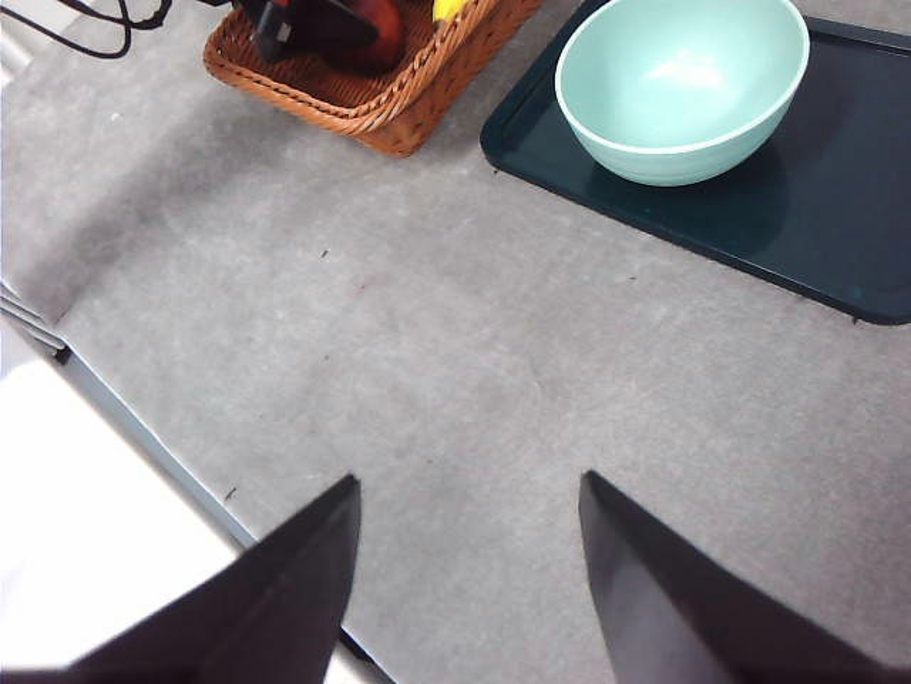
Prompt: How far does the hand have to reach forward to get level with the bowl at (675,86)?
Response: 29.6 centimeters.

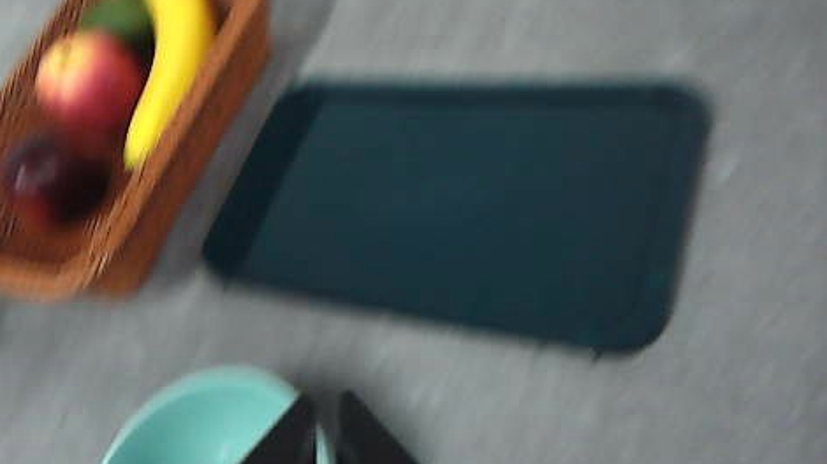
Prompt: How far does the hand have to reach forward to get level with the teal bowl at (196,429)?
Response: 22.4 centimeters.

